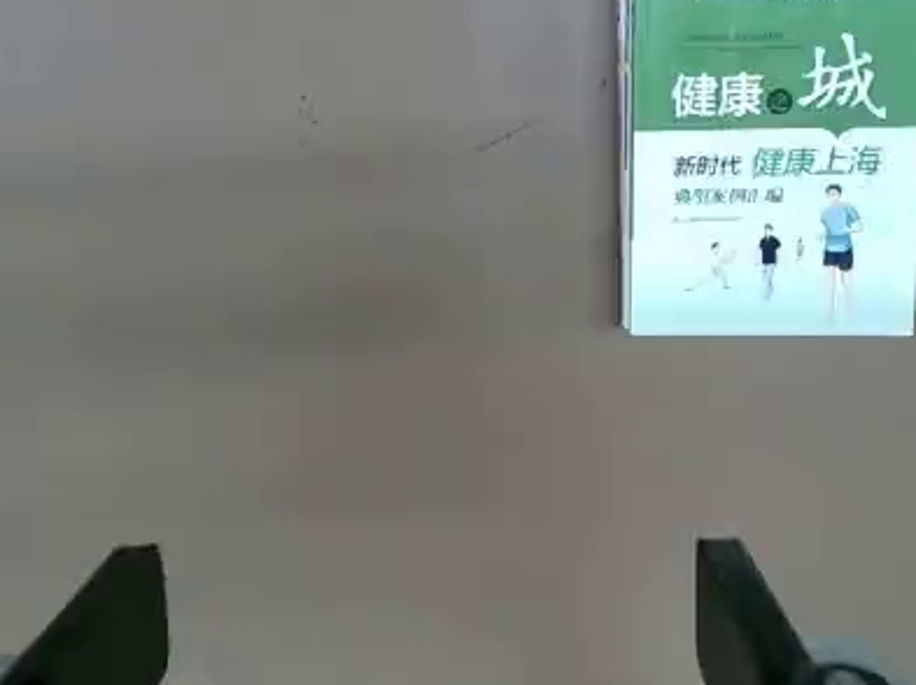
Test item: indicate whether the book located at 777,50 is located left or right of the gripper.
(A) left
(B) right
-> B
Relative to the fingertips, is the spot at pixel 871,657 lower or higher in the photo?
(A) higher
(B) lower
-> B
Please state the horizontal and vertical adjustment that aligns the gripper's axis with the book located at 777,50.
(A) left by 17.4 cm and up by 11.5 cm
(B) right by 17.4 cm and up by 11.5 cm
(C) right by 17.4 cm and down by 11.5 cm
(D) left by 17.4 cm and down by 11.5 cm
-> B
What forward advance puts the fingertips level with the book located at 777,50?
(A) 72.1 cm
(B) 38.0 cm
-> B
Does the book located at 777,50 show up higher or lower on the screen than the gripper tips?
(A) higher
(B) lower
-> A
